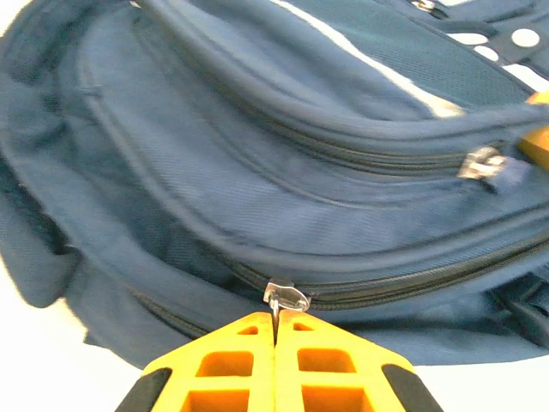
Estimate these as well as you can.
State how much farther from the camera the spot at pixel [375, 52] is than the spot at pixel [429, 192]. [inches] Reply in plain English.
It's 2.3in farther away.
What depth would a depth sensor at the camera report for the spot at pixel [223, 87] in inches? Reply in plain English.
The spot at pixel [223, 87] sits about 4.2in away.
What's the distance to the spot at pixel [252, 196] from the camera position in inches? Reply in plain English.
3.9in, roughly.
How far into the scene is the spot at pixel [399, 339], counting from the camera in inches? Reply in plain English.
Looks like 4.7in.
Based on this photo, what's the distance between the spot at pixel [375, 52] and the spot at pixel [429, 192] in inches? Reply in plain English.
~3.6in
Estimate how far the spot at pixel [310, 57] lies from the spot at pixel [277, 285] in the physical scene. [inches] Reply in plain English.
About 2.9in apart.
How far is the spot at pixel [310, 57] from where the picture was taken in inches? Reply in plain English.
It's 4.3in away.
